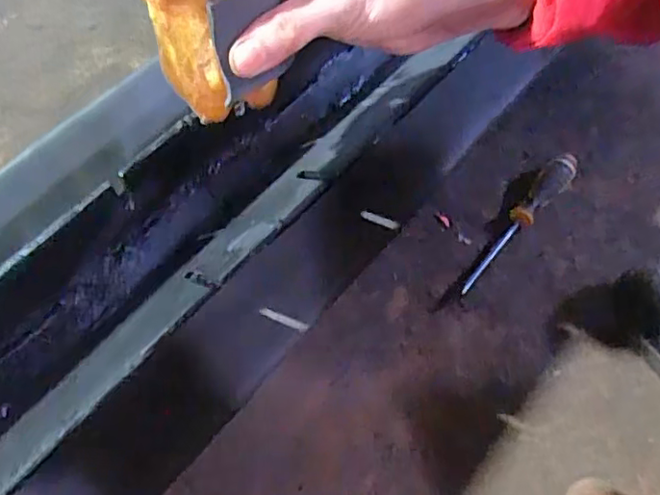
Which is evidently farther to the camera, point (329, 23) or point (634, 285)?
point (634, 285)

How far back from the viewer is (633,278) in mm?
676

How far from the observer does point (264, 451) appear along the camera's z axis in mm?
601

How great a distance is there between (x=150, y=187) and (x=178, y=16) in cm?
15.5

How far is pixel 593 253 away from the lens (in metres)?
0.71

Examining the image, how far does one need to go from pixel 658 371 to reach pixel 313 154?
1.400 ft

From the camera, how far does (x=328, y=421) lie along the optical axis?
2.016 feet

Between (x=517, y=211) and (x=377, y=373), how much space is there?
0.24m

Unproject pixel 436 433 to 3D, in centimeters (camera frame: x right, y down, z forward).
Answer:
(9.9, 17.6, 61.8)

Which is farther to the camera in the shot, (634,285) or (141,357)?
(634,285)

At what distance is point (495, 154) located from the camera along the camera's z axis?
2.437ft

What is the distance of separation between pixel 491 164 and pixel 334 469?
0.39m

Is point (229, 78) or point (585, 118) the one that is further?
point (585, 118)

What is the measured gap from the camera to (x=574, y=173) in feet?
2.42

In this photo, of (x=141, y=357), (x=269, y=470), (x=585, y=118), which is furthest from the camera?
(x=585, y=118)

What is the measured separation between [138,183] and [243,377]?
14.3 centimetres

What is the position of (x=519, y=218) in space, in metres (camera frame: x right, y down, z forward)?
(0.207, -0.035, 0.706)

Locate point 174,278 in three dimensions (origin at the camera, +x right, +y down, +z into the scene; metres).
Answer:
(-0.096, 0.019, 0.369)

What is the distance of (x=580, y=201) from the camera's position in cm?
73.1

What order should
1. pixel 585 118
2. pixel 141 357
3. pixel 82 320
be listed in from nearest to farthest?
pixel 141 357, pixel 82 320, pixel 585 118

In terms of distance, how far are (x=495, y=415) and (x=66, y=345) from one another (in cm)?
42.8

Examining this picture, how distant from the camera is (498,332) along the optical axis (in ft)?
2.17

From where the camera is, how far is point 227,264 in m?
0.35
